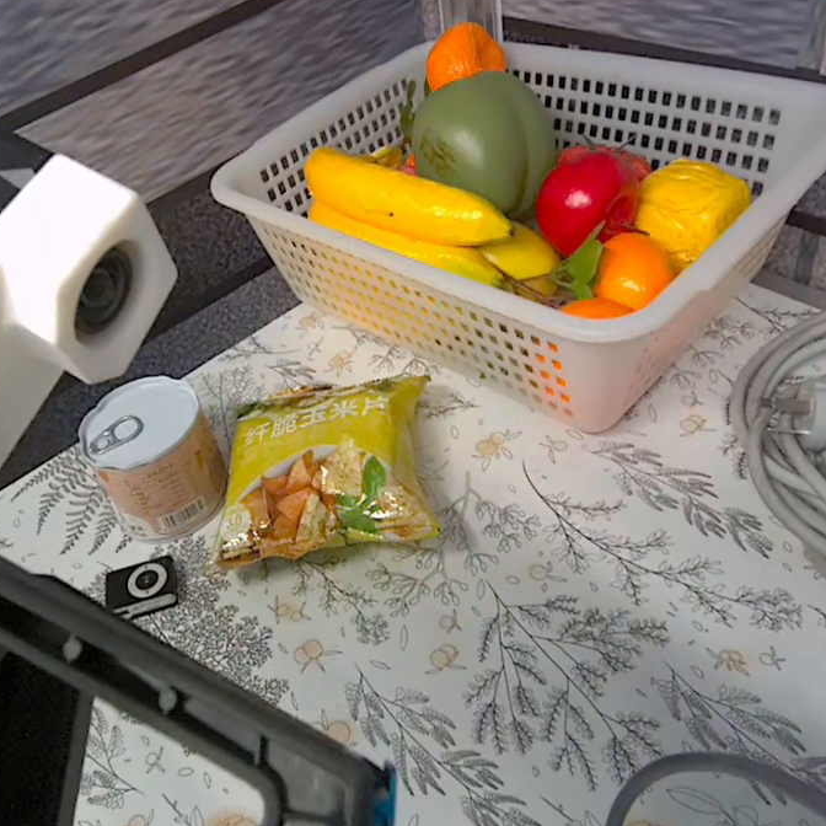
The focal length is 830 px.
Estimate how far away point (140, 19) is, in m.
0.553
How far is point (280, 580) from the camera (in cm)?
47.0
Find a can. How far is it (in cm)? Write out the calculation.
Position in the image: (153, 452)
Endpoints: (102, 486), (212, 431)
Size in pixels = √((212 - 102)² + (486 - 431)²) = 123 px
Actual size ≈ 7.0 cm
Depth = focal length · actual size / size in pixels = 830 · 7.0 / 123 = 47.2 cm
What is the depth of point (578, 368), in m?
0.439
